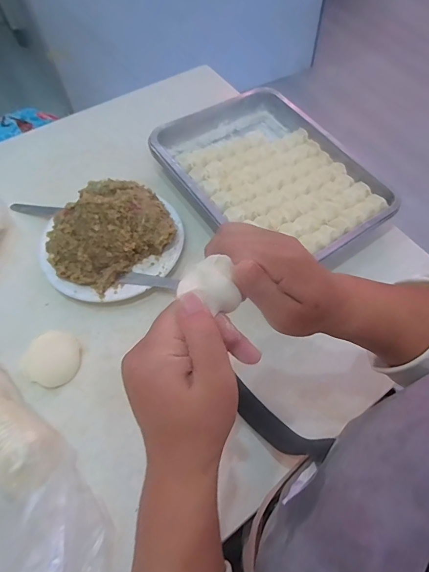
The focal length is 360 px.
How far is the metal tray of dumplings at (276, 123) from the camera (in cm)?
64.2
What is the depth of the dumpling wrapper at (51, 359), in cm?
49.8
